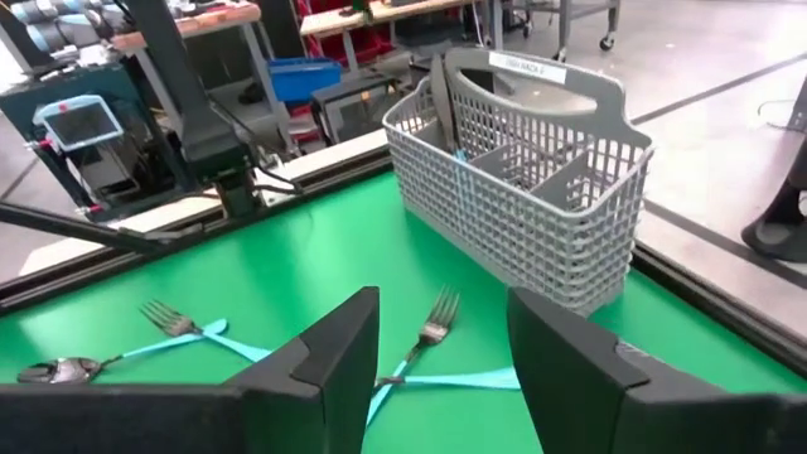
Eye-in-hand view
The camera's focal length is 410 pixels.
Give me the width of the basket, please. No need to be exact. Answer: 22 cm
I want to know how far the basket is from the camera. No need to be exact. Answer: 44 cm
